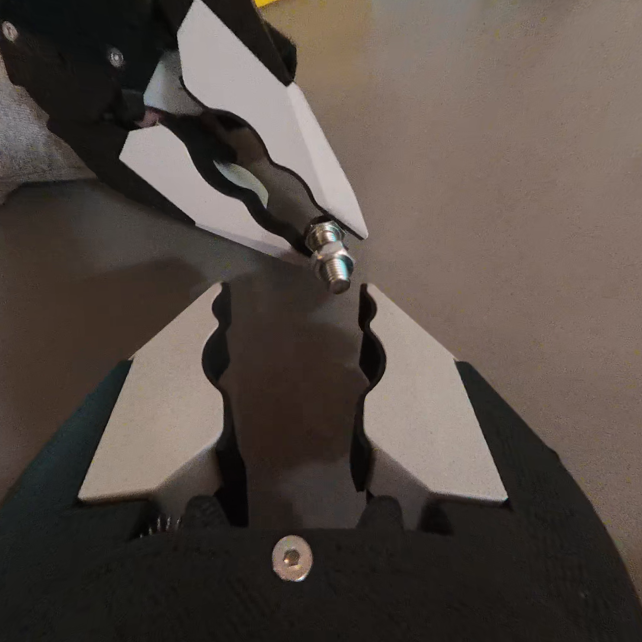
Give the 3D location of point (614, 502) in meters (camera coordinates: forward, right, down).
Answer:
(0.137, 0.106, 0.066)

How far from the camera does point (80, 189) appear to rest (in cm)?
20.2

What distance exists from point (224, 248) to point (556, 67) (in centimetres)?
22.8

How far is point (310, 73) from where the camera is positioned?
0.754 ft

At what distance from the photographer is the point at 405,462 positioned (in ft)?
0.227

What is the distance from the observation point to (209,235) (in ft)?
0.613

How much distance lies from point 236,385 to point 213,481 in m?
0.087

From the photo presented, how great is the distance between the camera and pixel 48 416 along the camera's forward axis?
0.153 m

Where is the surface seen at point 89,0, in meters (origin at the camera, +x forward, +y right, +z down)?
(0.113, -0.081, -0.111)

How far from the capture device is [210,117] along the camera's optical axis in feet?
0.550

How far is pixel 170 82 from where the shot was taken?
140mm

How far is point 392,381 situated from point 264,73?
0.114 m

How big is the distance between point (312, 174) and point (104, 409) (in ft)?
0.353

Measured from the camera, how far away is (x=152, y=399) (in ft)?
0.260

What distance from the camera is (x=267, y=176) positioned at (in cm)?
20.0

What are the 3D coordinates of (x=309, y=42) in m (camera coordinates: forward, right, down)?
(0.241, -0.010, -0.196)
